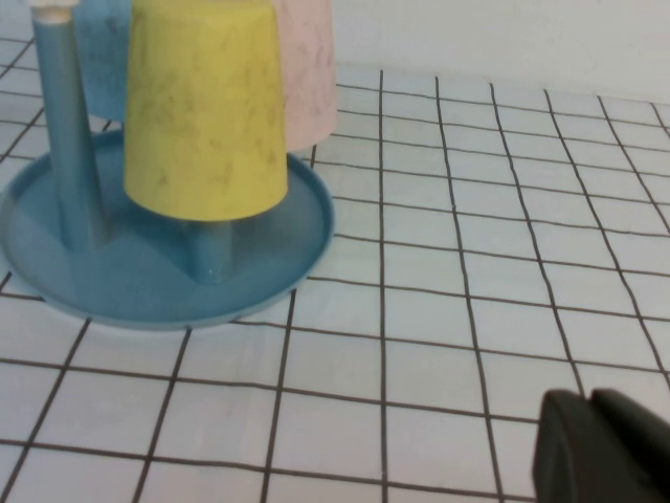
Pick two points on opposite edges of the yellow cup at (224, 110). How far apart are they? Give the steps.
Real size ≈ 6.5 cm
Edges: (127, 110), (282, 110)
Apparent size = 282 - 127 = 155 px
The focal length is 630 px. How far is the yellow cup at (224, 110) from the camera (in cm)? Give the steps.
Distance = focal length * real size / apparent size = 630 * 6.5 / 155 = 26.4 cm
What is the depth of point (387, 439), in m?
0.280
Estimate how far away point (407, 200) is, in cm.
41.8
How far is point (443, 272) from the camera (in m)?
0.367
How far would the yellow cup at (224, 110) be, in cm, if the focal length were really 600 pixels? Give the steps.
Distance = focal length * real size / apparent size = 600 * 6.5 / 155 = 25.2 cm
